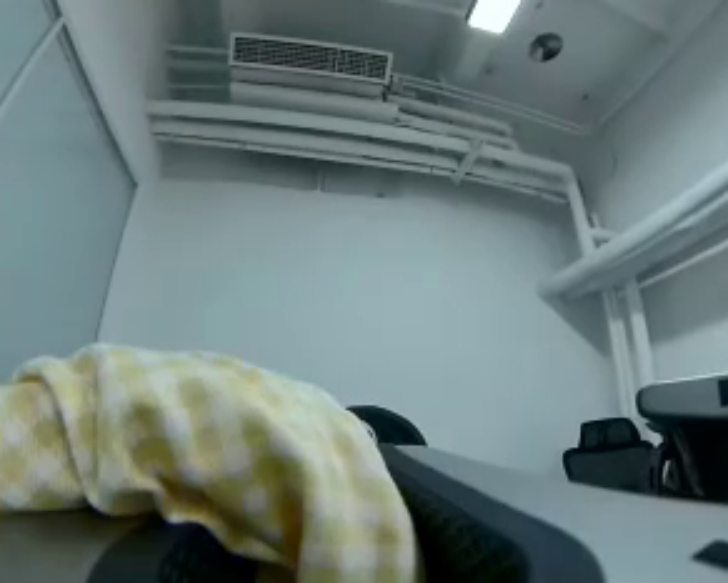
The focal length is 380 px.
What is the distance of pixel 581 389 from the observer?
8.074 ft

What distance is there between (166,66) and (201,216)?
1.017 meters

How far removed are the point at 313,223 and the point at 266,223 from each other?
1.006 ft

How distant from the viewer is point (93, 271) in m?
1.524

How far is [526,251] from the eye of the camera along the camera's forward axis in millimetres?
2769

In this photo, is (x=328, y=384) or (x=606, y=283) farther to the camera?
(x=606, y=283)

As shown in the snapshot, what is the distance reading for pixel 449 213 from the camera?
2708 mm

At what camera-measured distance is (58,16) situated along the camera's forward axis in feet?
2.916

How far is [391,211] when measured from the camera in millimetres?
2589

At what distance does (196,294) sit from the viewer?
2.002m

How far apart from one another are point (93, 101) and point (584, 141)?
10.825 ft

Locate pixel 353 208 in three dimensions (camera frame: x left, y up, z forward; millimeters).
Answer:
(64, 560, 2518)

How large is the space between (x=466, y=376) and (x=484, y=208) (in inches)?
50.89

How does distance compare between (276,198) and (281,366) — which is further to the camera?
(276,198)

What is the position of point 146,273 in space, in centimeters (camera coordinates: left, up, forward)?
(124.6, 8.9, 195.9)

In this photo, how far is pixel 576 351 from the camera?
8.424 feet

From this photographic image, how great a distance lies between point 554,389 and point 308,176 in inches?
87.11

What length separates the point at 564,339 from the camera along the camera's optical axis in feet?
8.446

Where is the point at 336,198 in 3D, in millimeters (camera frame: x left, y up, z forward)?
(183, 631, 2512)

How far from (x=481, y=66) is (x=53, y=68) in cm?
232.8

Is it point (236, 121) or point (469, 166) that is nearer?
point (236, 121)
